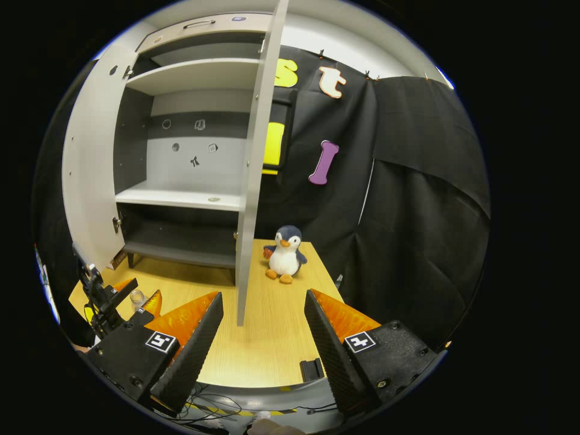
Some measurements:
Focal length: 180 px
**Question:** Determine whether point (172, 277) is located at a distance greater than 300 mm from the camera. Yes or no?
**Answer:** Yes

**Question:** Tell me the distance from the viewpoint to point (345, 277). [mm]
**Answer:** ~1235 mm

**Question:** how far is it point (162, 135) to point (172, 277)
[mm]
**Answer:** ~599 mm

